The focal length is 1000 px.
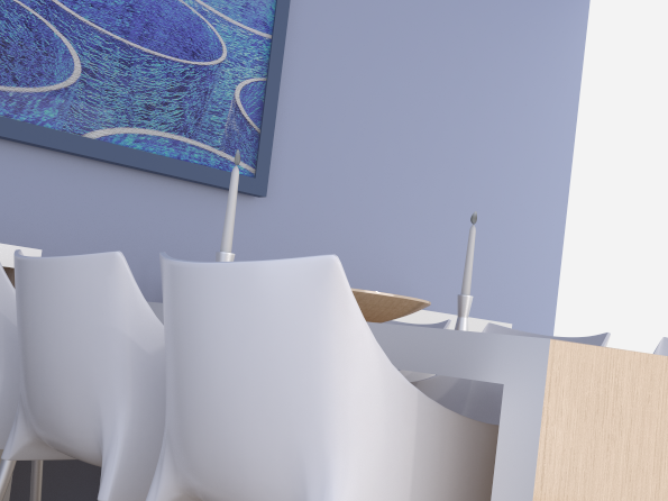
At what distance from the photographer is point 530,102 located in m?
4.90

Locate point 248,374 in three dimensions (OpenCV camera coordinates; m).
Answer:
(-0.11, 0.17, 1.33)

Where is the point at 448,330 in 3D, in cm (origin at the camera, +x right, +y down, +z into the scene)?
(16, 12, 142)

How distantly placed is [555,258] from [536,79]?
0.90 meters

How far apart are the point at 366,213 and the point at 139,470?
2.59 metres

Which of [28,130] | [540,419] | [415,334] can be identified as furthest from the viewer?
[28,130]

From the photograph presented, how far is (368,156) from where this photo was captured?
4.22 m

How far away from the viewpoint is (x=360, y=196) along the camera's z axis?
165 inches

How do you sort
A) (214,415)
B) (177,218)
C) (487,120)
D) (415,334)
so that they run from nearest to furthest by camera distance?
(214,415) → (415,334) → (177,218) → (487,120)

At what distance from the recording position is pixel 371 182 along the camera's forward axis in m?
4.23

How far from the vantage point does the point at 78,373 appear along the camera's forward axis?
176 centimetres

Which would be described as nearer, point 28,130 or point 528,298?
point 28,130

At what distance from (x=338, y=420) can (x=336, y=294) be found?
0.54ft

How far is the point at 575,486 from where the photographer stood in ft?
4.34

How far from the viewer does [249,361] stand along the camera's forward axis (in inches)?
52.3

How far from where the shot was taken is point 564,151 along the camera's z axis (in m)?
5.07

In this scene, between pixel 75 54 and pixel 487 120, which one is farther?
pixel 487 120

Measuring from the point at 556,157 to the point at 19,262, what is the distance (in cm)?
362

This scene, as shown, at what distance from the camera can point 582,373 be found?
133 centimetres

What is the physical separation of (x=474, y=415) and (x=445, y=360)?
1.55 metres

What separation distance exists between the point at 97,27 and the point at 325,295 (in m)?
2.35

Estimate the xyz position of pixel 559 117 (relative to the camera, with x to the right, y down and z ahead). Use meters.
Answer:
(1.14, -0.67, 5.05)

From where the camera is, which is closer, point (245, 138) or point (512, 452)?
point (512, 452)
